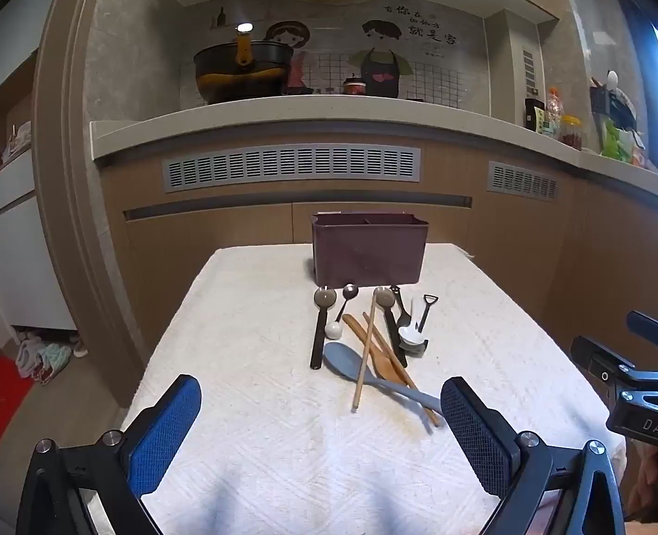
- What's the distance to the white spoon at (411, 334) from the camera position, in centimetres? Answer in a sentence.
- In camera coordinates, the white spoon at (411, 334) has a depth of 33.4 cm.
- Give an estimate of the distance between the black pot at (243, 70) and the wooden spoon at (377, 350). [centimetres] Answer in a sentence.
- In the real scene, the black pot at (243, 70) and the wooden spoon at (377, 350) are separated by 75.6 cm, point to point.
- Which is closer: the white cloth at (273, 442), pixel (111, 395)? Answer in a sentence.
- Of the white cloth at (273, 442) and pixel (111, 395), nearest the camera position is the white cloth at (273, 442).
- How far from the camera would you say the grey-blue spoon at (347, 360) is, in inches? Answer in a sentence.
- The z-distance from the camera to the grey-blue spoon at (347, 360) is 11.4 in.
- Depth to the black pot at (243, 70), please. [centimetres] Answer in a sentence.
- The distance between the lens and the black pot at (243, 70) is 61.3 cm.
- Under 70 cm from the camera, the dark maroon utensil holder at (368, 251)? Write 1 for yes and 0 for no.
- 1
